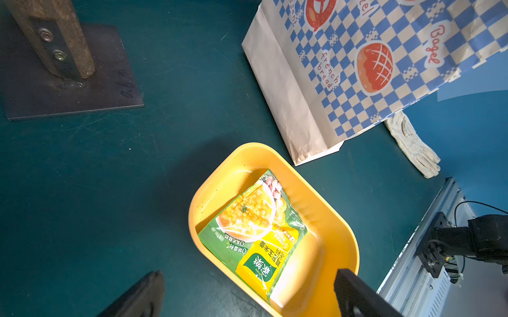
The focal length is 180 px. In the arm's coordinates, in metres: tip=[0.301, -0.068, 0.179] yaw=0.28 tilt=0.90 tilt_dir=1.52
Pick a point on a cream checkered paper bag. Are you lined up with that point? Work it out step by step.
Cream checkered paper bag: at (346, 61)
Where the gripper would land if it went straight down: (213, 254)
Gap right in the image ≈ 0.146 m
Gap up in the image ≈ 0.223 m
Image right, in the arm's axes = (cos(yaw), sin(yaw)) = (cos(0.28), sin(0.28)) = (0.961, 0.276)
Image up, in the arm's axes = (-sin(yaw), cos(yaw)) = (-0.276, 0.961)
Move = gap right × image right + gap up × image up = 0.146 × (0.961, 0.276) + 0.223 × (-0.276, 0.961) = (0.079, 0.255) m
Target = tip + move = (0.301, -0.068) + (0.079, 0.255) = (0.380, 0.187) m
Length of the move = √(0.079² + 0.255²) = 0.267 m
Lined up (within 0.02 m)? 0.267 ≥ 0.02, so no
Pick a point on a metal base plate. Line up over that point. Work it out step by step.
Metal base plate: at (60, 97)
Where the gripper would land if it went straight down: (213, 254)
Gap right in the image ≈ -0.196 m
Gap up in the image ≈ 0.174 m
Image right, in the arm's axes = (cos(yaw), sin(yaw)) = (cos(0.28), sin(0.28)) = (0.961, 0.276)
Image up, in the arm's axes = (-sin(yaw), cos(yaw)) = (-0.276, 0.961)
Move = gap right × image right + gap up × image up = -0.196 × (0.961, 0.276) + 0.174 × (-0.276, 0.961) = (-0.236, 0.113) m
Target = tip + move = (0.301, -0.068) + (-0.236, 0.113) = (0.065, 0.045) m
Length of the move = √((-0.236)² + 0.113²) = 0.262 m
Lined up before moving (within 0.02 m)? 0.262 ≥ 0.02, so no
